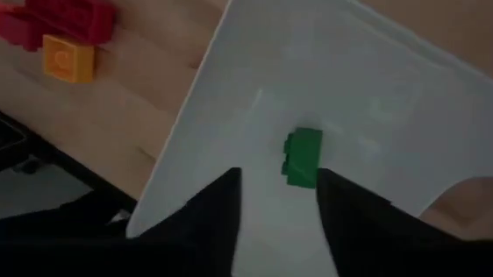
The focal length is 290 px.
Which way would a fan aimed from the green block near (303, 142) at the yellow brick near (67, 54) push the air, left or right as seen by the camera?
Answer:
left
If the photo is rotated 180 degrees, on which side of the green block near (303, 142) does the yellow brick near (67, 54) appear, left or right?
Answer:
right
